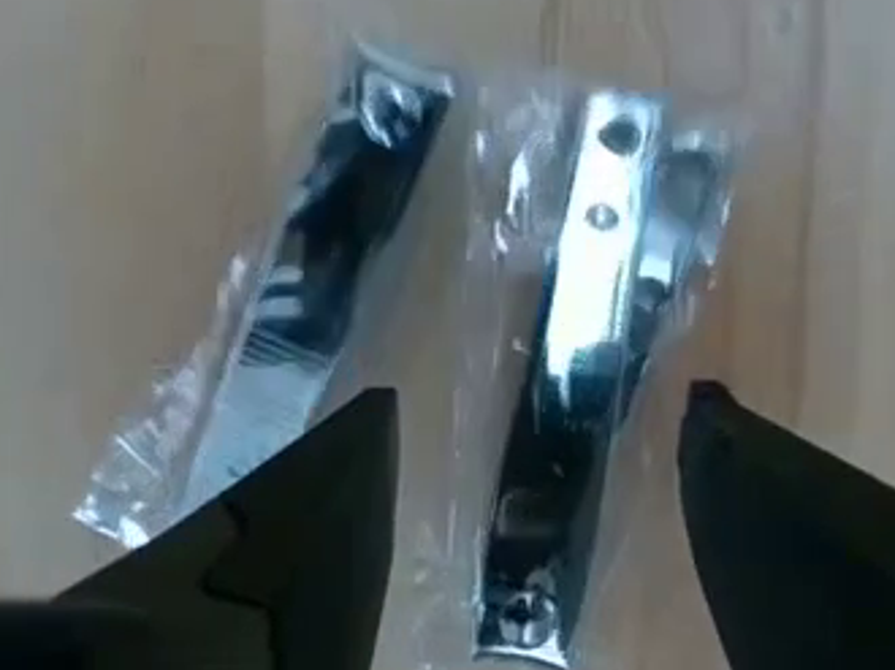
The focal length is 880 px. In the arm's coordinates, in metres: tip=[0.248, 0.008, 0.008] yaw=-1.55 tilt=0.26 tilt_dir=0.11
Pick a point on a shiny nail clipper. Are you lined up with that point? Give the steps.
Shiny nail clipper: pixel (579, 381)
Spot straight below the gripper: (532, 391)
Error right in the image ≈ 0.007 m
Error up in the image ≈ 0.002 m
Image right, in the arm's axes = (cos(yaw), sin(yaw)) = (cos(-1.55), sin(-1.55)) = (0.021, -1.000)
Image up, in the arm's axes = (-sin(yaw), cos(yaw)) = (1.000, 0.021)
Move = error right · image right + error up · image up = 0.007 · (0.021, -1.000) + 0.002 · (1.000, 0.021) = (0.002, -0.007) m
Goal = tip + move = (0.248, 0.008) + (0.002, -0.007) = (0.250, 0.001) m
Length of the move = √(0.002² + (-0.007)²) = 0.007 m
Lined up (within 0.02 m)? 0.007 < 0.02, so yes
